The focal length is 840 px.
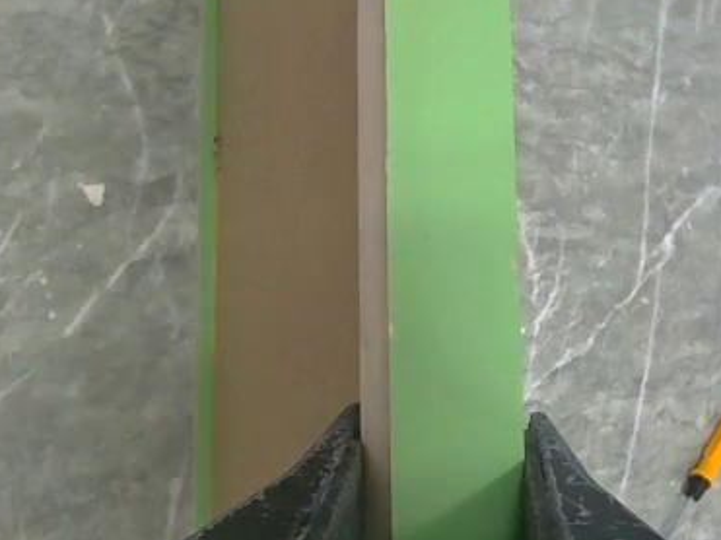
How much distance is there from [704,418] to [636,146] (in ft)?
0.707

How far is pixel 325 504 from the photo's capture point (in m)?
0.098

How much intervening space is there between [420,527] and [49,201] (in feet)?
1.125

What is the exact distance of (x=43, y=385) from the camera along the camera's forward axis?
39.9 cm

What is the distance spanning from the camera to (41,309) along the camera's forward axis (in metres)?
0.405

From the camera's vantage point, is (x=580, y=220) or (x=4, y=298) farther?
(x=580, y=220)

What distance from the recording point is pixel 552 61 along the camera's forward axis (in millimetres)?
590

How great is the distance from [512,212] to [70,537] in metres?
0.334

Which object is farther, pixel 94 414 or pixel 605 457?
pixel 605 457

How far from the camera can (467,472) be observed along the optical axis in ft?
0.379

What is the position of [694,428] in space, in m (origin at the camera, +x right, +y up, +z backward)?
(0.254, -0.120, -0.604)

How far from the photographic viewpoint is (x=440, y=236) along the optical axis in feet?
0.401

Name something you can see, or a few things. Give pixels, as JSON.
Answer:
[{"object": "brown backing board", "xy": [282, 148]}]

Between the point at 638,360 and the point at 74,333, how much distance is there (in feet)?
1.236

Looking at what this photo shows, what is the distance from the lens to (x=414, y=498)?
114 mm

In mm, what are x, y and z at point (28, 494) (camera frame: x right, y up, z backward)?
(-144, -100, -388)

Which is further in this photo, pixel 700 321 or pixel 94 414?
pixel 700 321

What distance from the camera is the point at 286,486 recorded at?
104 mm
